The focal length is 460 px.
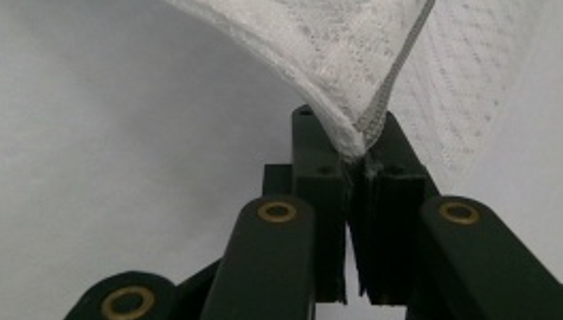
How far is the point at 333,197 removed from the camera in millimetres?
78

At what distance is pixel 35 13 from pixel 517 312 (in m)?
0.116

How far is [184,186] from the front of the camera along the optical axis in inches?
4.54

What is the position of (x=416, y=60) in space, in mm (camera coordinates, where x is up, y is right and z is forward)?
(32, 44, 147)

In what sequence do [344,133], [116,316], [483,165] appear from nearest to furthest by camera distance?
[116,316]
[344,133]
[483,165]

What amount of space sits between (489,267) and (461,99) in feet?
0.335

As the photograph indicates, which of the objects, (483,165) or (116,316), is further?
(483,165)

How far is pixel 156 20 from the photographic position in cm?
12.0

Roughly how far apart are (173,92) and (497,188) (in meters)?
0.106

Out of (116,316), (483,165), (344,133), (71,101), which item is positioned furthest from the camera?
(483,165)

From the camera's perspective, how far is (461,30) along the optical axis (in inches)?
6.13

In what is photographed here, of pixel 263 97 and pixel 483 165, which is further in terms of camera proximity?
pixel 483 165

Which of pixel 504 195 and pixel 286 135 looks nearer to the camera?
pixel 286 135

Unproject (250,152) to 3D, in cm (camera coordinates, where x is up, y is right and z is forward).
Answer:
(0.2, -0.8, 12.2)

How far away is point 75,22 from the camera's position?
0.370 feet

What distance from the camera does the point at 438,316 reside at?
0.070 metres

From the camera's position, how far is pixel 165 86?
0.386 ft

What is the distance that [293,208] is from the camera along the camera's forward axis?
0.243ft

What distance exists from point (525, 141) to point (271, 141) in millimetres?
92

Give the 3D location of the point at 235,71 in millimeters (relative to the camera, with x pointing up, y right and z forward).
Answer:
(24, -12, 125)

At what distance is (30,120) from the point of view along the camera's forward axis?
10.6 cm

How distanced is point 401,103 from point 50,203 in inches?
3.94

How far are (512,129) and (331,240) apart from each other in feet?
0.353
